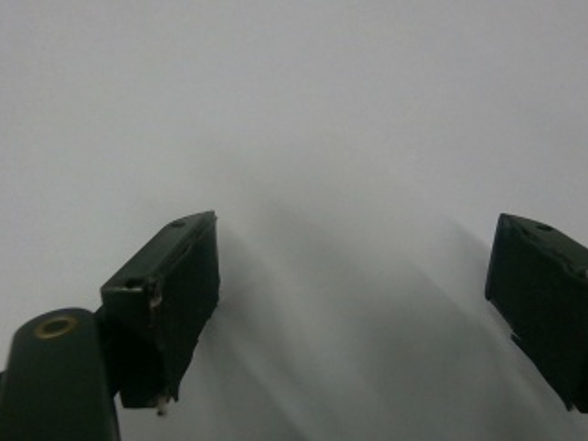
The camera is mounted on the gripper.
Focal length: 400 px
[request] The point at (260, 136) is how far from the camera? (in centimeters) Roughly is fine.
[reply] Approx. 15 centimeters
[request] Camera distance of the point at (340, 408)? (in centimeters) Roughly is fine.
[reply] Approx. 11 centimeters
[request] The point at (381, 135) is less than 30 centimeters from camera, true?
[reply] Yes
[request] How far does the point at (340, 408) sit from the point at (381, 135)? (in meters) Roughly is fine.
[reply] Approx. 0.10 meters
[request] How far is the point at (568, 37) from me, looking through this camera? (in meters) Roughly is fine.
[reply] Approx. 0.20 meters
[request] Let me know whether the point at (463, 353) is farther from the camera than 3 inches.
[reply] Yes
